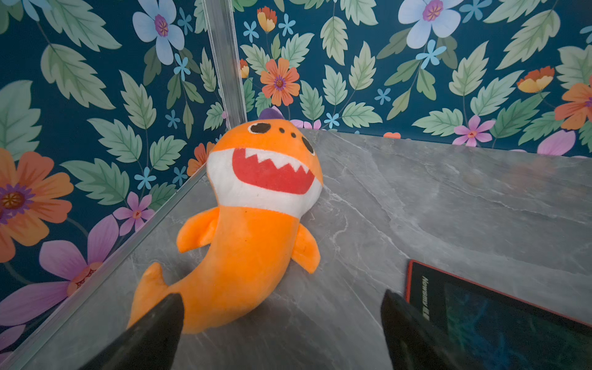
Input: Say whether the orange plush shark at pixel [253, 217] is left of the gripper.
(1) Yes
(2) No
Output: (1)
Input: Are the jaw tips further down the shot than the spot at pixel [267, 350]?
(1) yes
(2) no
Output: (2)
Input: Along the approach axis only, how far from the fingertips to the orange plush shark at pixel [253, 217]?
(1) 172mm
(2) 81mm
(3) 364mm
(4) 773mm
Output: (2)
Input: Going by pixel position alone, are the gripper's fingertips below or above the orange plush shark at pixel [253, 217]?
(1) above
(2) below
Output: (2)
